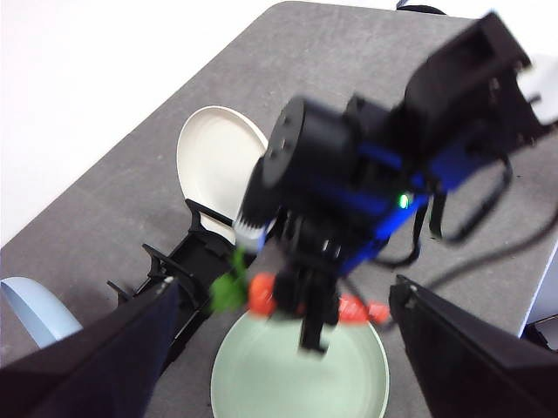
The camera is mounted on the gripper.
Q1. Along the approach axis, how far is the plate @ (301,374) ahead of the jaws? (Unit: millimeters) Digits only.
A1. 244

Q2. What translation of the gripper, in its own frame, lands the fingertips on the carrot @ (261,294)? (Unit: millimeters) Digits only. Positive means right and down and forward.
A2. [-19, 106, 162]

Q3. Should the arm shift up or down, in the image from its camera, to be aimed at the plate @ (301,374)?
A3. down

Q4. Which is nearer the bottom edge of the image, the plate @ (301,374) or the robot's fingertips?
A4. The plate @ (301,374).

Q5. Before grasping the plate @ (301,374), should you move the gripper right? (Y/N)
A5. Y.

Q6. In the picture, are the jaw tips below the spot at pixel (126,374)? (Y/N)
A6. N.

